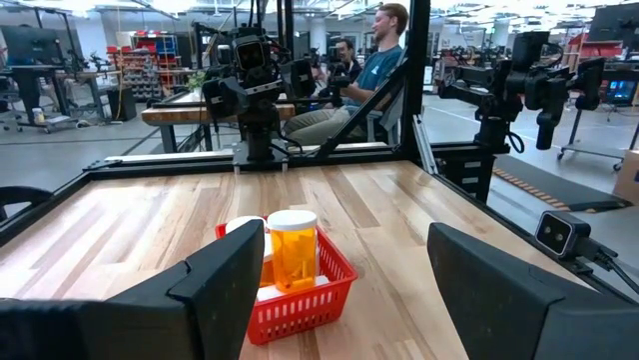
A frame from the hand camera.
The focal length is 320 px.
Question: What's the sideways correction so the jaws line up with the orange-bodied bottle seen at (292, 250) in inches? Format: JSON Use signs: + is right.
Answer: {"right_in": -1.4}

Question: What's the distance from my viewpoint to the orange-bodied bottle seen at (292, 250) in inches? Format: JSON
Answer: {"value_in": 11.1}

